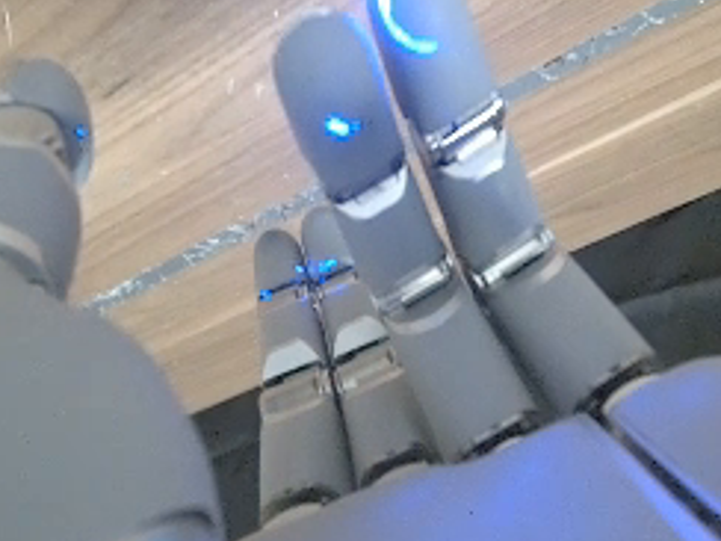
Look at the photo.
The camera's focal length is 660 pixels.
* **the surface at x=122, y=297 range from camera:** 0.439m
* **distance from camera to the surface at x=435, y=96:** 0.109m
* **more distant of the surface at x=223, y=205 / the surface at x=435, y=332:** the surface at x=223, y=205
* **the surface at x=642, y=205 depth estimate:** 0.526m
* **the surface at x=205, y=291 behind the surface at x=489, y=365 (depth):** 0.356m
